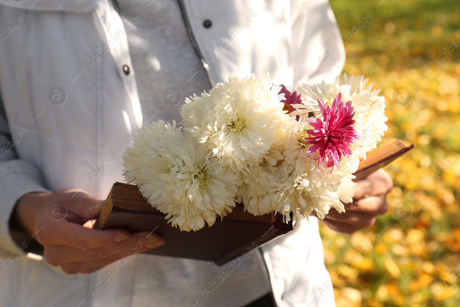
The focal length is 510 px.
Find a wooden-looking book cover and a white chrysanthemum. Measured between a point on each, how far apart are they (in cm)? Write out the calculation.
Wooden-looking book cover: at (223, 230), depth ≈ 49.1 cm
White chrysanthemum: at (179, 177), depth ≈ 42.3 cm
Gap in the image plane ≈ 6.5 cm
Depth gap = 49.1 - 42.3 = 6.8 cm
Straight-line distance = √(gap in the image plane² + depth gap²) = √(6.5² + 6.8²) = 9.4 cm
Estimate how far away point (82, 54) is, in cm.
57.1
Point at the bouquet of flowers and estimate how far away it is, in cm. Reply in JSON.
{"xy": [257, 150], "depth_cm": 42.1}
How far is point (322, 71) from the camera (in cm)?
67.6
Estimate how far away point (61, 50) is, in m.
0.567
